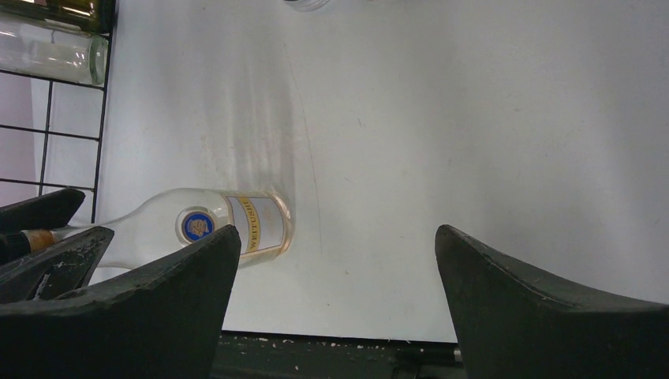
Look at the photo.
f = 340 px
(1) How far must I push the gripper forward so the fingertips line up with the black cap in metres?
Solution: 0.038 metres
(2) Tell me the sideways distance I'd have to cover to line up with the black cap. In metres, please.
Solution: left by 0.223 metres
